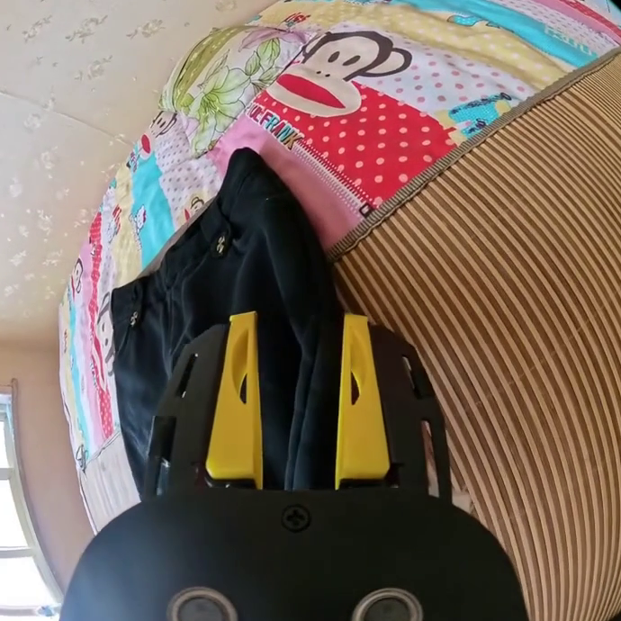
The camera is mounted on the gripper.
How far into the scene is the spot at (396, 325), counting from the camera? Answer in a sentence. It's about 6.5 inches away.
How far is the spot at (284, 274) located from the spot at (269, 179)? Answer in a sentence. My estimate is 4.7 inches.
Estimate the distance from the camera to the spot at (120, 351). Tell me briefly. Somewhere near 12.8 inches.
